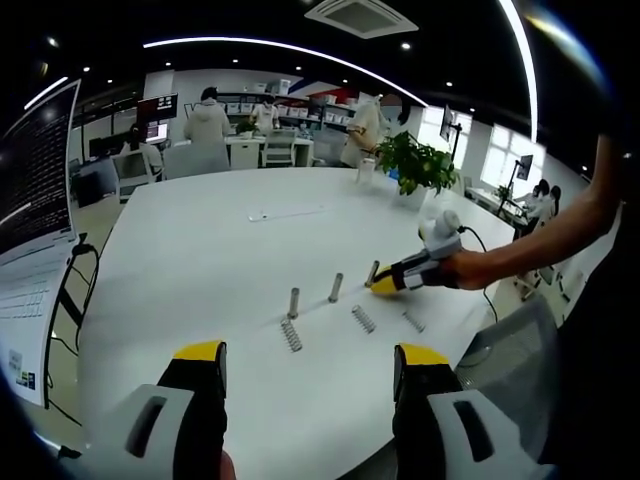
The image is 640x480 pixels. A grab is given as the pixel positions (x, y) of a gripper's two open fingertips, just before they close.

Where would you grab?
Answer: [[320, 291], [351, 286]]

